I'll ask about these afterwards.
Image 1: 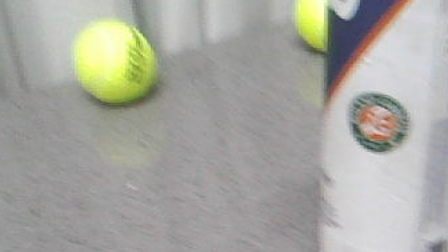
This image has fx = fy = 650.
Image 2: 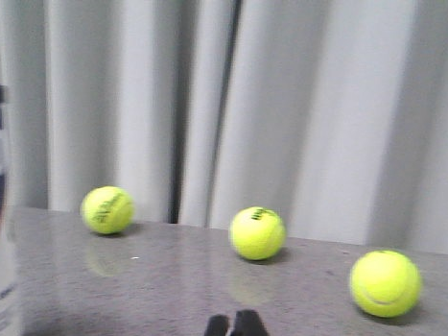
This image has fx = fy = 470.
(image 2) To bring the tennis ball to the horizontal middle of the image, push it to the left.
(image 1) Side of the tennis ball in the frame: left.
